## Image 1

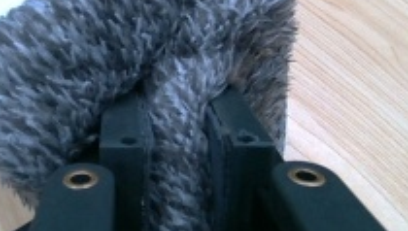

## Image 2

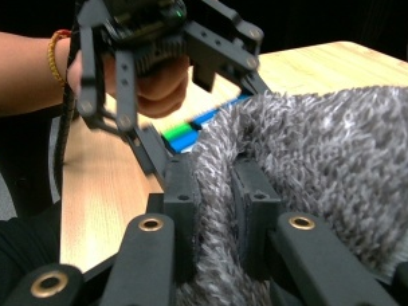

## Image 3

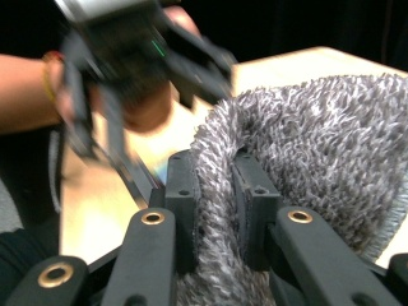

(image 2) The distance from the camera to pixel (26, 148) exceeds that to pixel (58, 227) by 9 cm.
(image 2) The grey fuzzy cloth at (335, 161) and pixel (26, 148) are 45 cm apart.
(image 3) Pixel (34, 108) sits 29 cm from the camera.
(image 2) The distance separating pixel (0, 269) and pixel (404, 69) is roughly 64 cm.
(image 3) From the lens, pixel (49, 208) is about 47 cm away.
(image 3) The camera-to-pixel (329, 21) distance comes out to 134 cm.
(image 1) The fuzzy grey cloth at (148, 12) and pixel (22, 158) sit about 4 cm from each other.
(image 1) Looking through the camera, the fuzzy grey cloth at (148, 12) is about 8 cm away.
